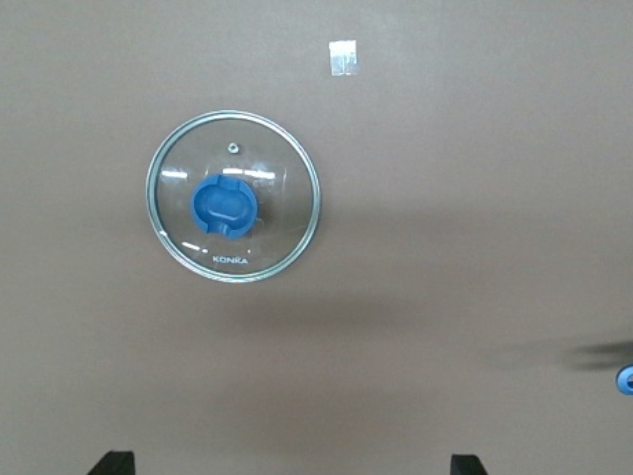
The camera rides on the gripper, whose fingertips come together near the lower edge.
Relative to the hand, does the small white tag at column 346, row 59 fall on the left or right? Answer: right
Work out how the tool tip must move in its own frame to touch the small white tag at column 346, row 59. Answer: 1.0 in right, 8.7 in up and 14.1 in forward
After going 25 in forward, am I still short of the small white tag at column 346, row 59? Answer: no
